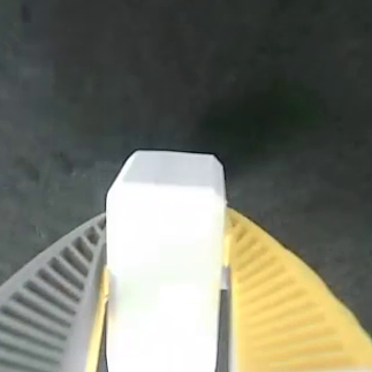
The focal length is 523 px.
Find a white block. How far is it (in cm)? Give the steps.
Location: (164, 268)
Edges: (109, 289), (220, 289)
Apparent span = 220 - 109 = 111 px
Physical span ≈ 2.3 cm
Depth = focal length · physical span / apparent span = 523 · 2.3 / 111 = 10.8 cm
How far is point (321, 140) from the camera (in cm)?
13.0
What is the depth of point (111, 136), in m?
0.136
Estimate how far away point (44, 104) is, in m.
0.135
